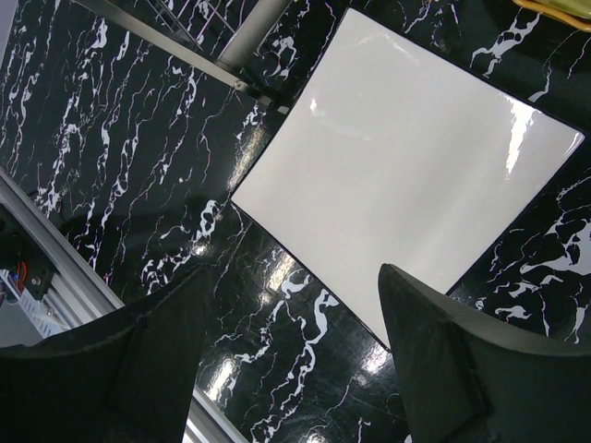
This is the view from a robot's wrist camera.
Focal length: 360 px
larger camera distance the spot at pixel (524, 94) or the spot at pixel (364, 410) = The spot at pixel (364, 410)
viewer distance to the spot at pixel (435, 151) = 28 centimeters
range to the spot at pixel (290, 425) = 37 centimeters
